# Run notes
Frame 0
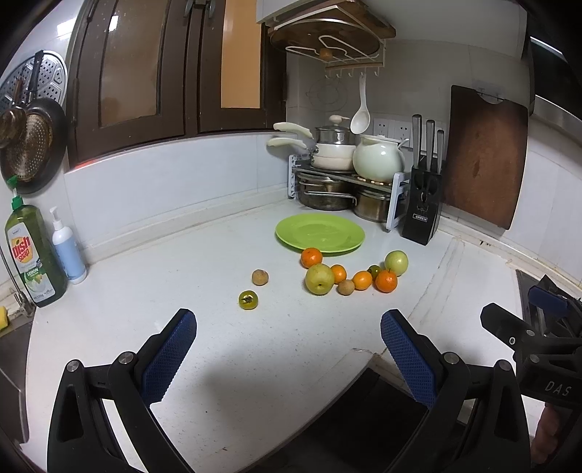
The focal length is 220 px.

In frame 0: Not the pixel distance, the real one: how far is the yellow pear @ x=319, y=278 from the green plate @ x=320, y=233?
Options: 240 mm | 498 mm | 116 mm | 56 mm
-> 240 mm
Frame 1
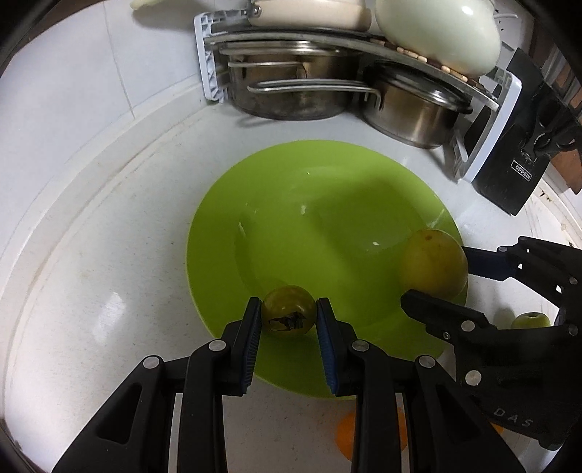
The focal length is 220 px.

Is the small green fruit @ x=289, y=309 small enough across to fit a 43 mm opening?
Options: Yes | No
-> Yes
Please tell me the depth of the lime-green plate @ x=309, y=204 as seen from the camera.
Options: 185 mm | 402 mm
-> 185 mm
